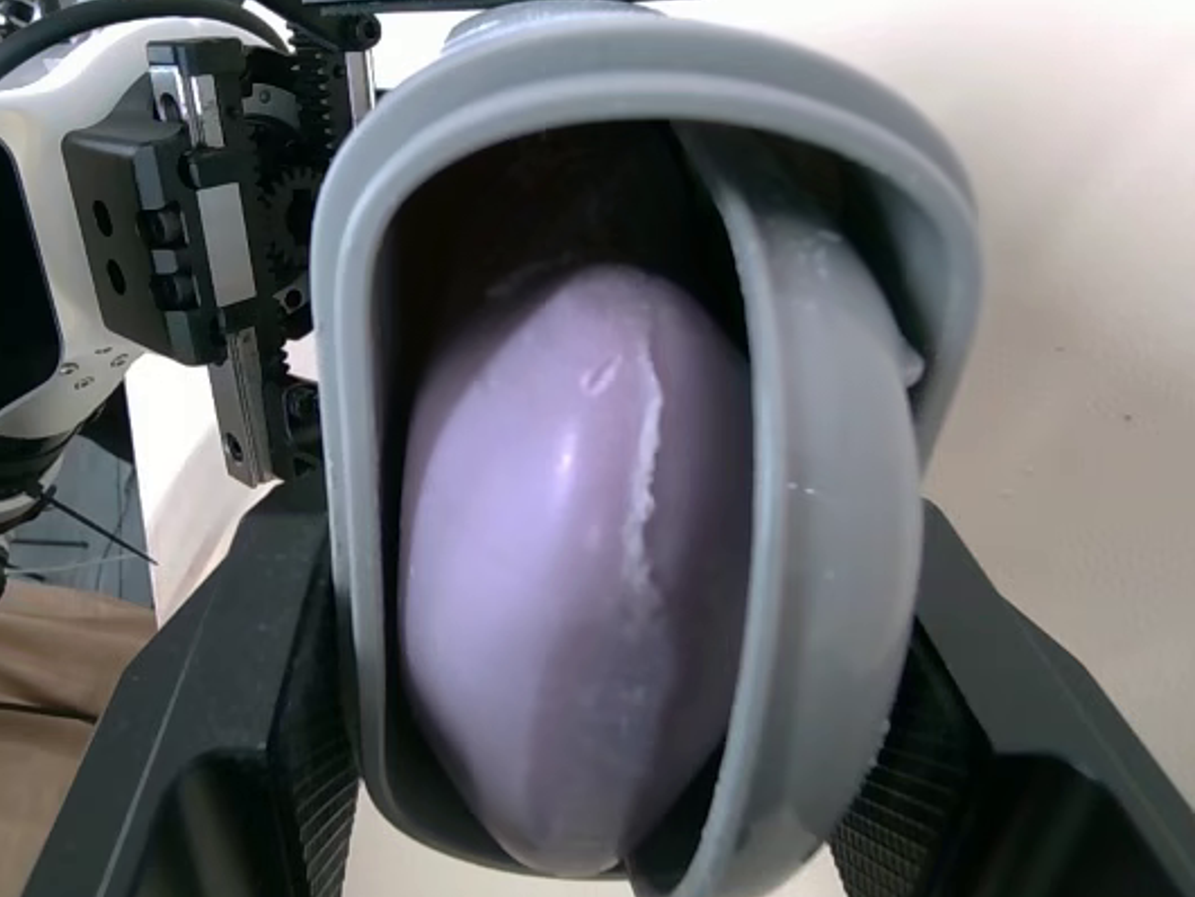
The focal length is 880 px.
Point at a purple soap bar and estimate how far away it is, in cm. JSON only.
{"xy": [576, 553], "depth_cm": 5.3}
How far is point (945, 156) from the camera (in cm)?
5.5
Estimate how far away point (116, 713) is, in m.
0.060
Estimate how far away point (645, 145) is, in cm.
6.7
